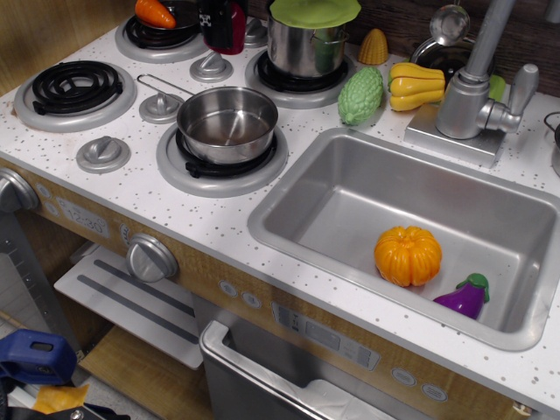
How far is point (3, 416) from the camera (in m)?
0.195
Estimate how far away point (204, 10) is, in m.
0.467
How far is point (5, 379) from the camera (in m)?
0.197
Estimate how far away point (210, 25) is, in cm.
47.4
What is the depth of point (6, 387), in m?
0.196
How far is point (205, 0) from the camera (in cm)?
45.6
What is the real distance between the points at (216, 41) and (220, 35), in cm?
0.8
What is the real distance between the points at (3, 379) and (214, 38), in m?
0.387
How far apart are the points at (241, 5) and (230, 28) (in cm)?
5.3
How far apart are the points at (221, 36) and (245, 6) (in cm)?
5.4
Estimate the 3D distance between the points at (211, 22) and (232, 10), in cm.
7.8
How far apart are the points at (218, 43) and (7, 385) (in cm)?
38.9
